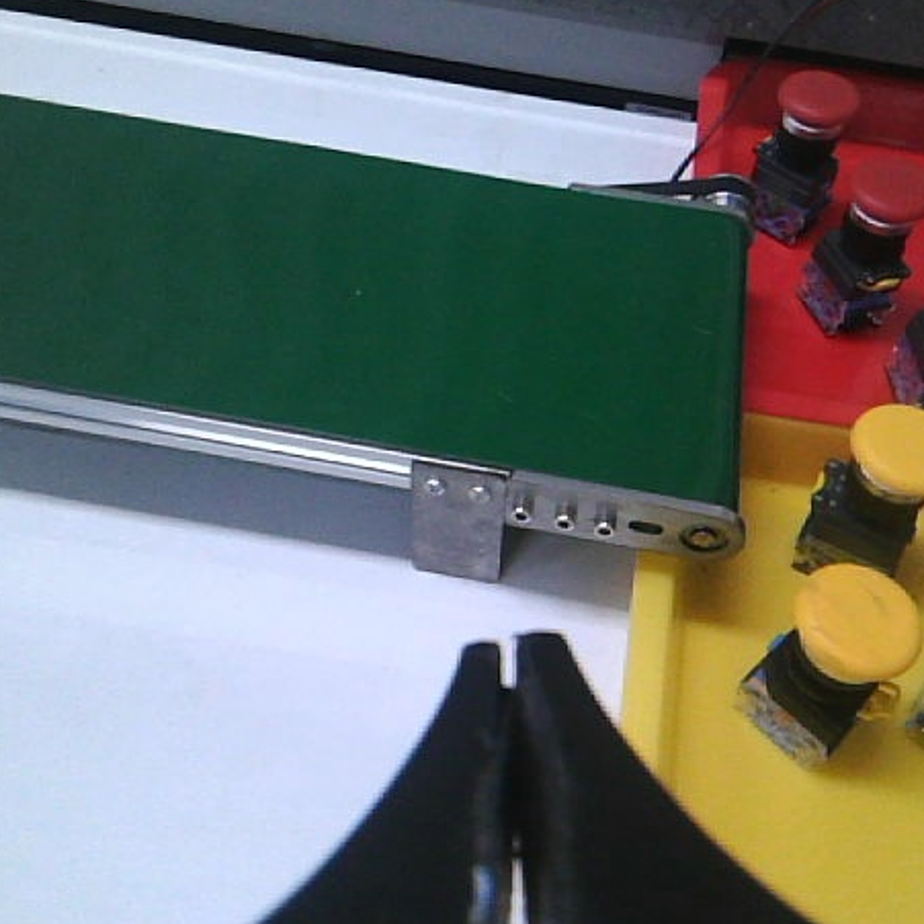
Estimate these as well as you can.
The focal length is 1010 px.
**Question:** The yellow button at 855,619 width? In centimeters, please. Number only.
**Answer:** 3.8

